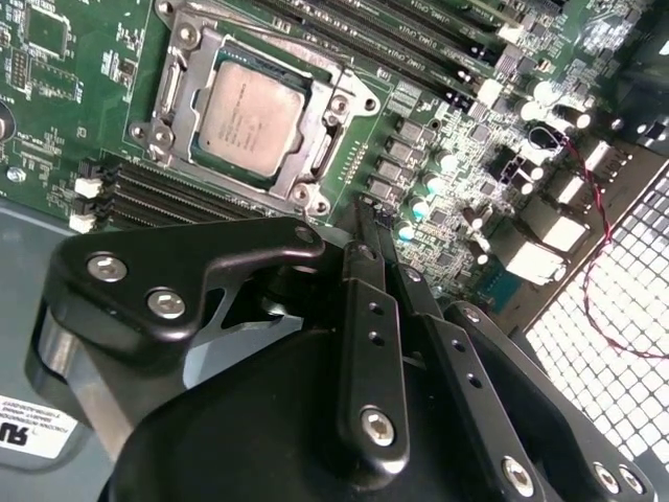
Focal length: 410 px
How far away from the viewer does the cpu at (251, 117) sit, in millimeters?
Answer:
The camera is 184 mm from the cpu at (251, 117).
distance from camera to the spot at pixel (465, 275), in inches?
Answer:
That's 9.2 in.
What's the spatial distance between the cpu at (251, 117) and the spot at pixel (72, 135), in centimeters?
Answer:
Around 8.9 cm, point to point.
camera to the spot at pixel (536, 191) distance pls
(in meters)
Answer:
Close to 0.209 m.
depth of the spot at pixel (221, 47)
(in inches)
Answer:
It's about 6.8 in away.
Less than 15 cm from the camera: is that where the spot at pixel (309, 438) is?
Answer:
Yes
